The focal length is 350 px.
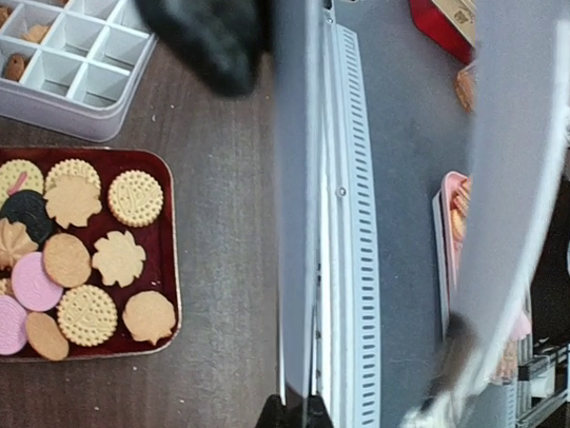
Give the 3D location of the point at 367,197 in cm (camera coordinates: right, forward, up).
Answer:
(9.9, 41.9, 2.0)

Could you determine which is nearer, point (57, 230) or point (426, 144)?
point (57, 230)

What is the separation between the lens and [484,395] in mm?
455

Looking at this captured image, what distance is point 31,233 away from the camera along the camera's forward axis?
8.75 inches

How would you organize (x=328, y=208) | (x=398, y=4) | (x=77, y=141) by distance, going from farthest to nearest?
(x=398, y=4)
(x=328, y=208)
(x=77, y=141)

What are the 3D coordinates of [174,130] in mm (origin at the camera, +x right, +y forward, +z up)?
(-106, 323, 81)

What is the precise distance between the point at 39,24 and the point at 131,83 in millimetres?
111

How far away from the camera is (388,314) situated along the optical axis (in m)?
0.39

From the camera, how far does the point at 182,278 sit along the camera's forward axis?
29.4 centimetres

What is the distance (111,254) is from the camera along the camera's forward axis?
0.25 meters

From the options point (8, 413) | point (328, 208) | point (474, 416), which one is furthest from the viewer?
point (474, 416)

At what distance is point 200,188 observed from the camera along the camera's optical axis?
0.32m

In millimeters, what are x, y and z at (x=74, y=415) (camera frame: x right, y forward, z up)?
(-170, 217, -159)

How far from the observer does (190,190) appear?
0.32 m

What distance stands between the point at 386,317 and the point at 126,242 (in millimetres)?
292

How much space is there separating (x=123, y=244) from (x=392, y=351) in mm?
314

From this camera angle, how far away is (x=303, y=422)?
7.4cm

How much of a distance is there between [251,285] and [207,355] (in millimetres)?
77

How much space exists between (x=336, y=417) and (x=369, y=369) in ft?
0.22

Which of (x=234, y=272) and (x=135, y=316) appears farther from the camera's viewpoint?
(x=234, y=272)

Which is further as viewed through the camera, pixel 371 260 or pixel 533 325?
pixel 533 325

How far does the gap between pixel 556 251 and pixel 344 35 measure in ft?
2.34

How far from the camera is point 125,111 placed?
0.29 metres
